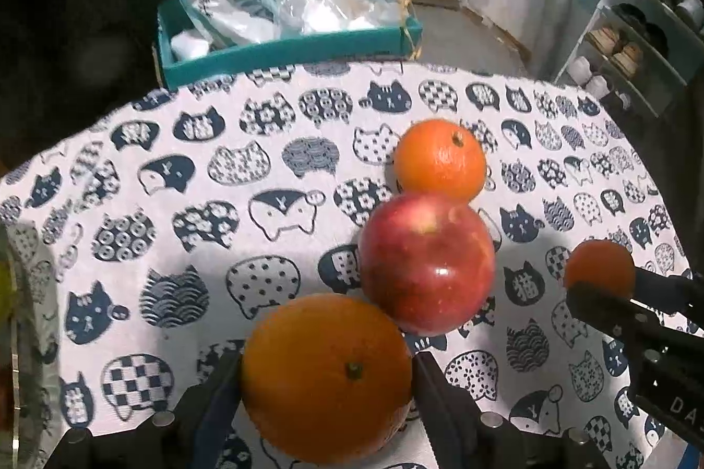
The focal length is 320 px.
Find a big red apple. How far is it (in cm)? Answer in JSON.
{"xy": [426, 265], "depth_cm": 13.0}
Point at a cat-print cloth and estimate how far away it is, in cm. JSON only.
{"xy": [202, 244], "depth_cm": 17.7}
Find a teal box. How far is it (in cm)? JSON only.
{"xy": [285, 51], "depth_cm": 31.1}
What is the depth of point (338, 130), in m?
0.223
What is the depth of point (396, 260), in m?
0.137
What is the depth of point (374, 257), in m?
0.146
